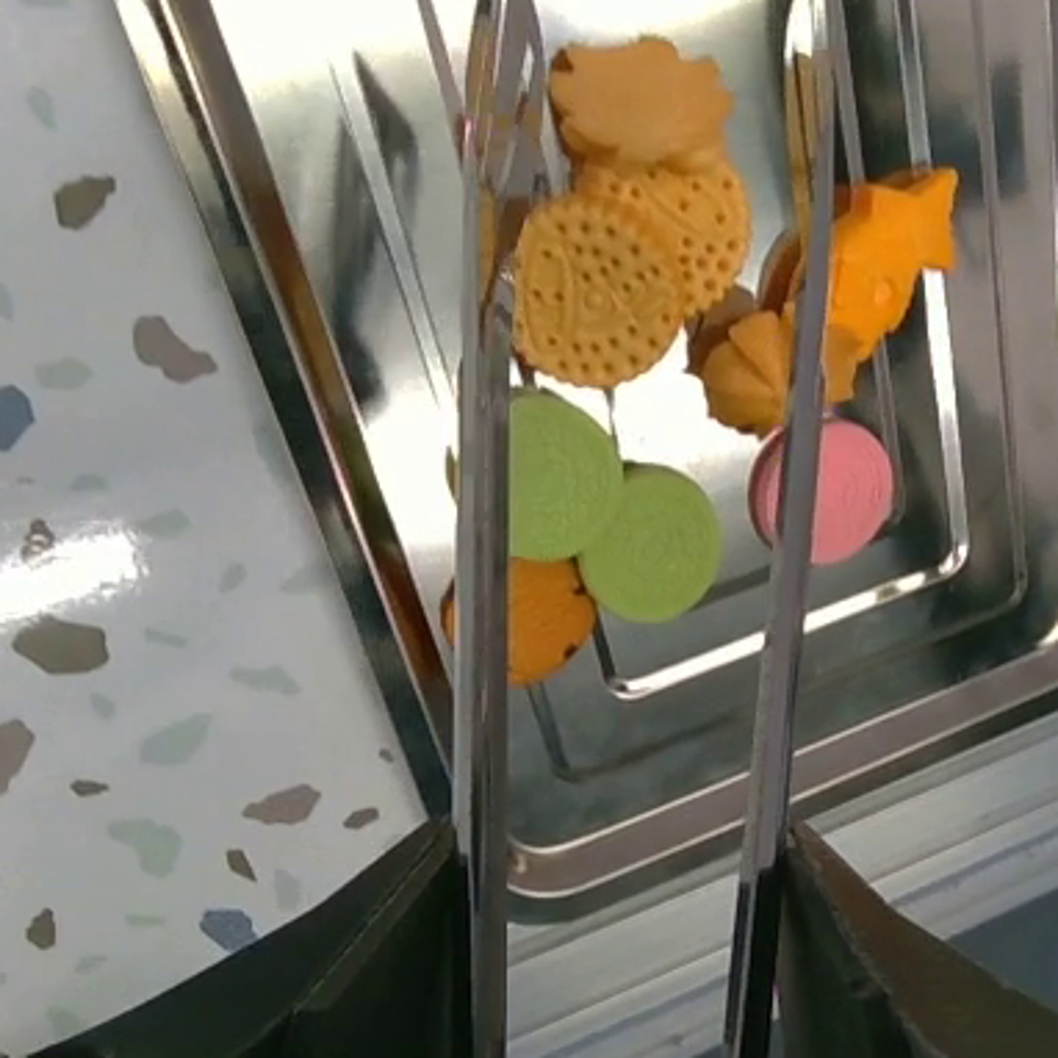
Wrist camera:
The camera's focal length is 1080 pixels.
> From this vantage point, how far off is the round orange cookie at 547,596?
Roughly 31 cm from the viewpoint.
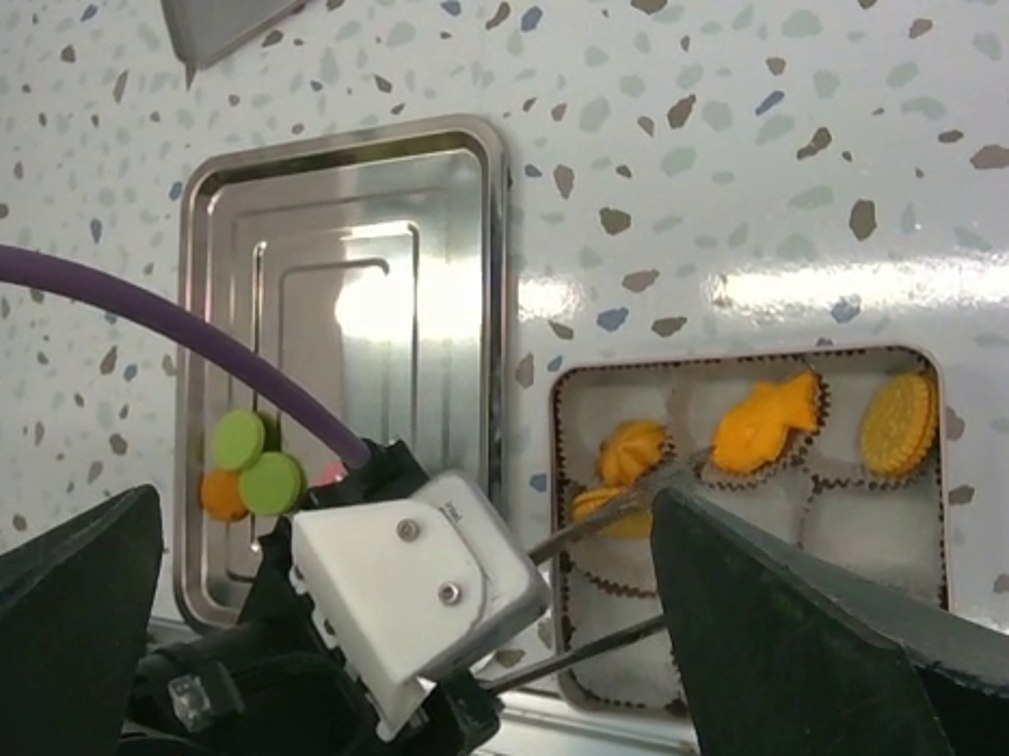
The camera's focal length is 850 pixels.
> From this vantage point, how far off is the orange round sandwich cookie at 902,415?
Roughly 38 cm from the viewpoint.
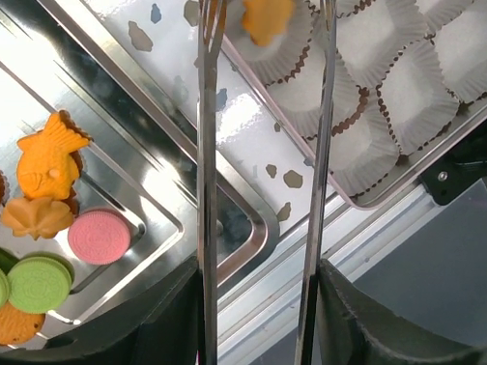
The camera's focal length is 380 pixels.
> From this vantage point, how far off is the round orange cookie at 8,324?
Roughly 29 cm from the viewpoint.
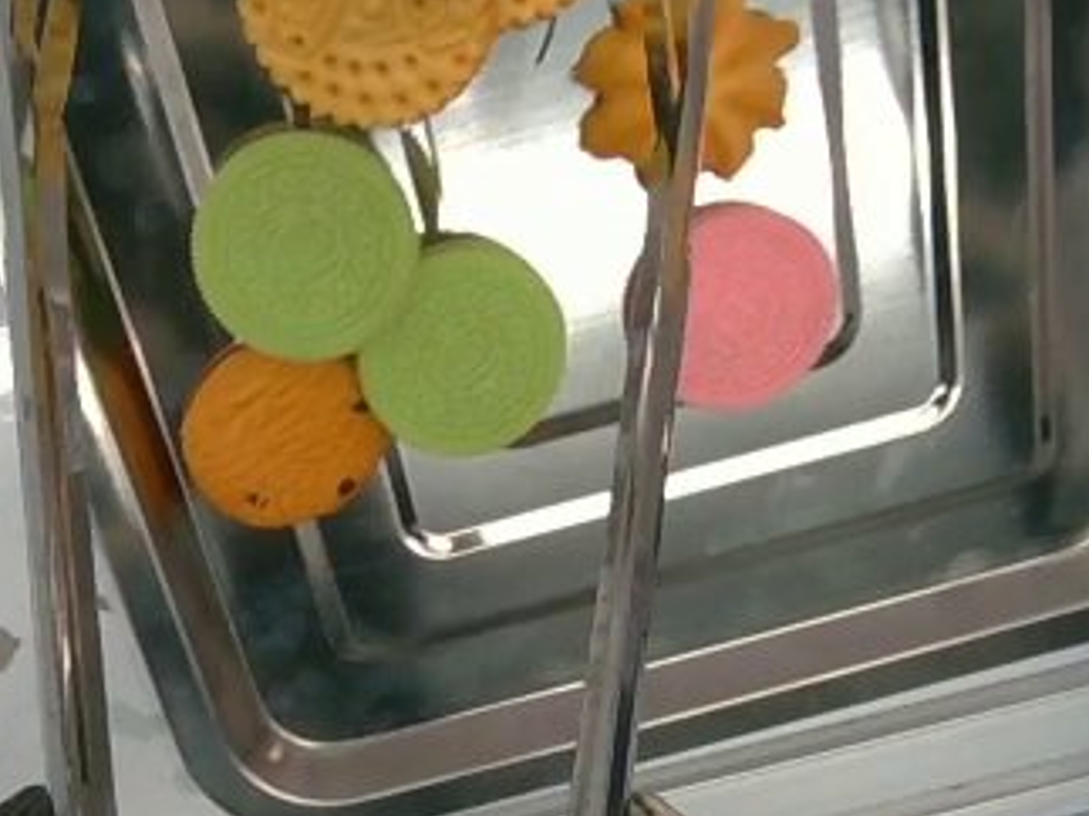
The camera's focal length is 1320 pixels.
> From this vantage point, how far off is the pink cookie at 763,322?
Roughly 28 cm from the viewpoint.
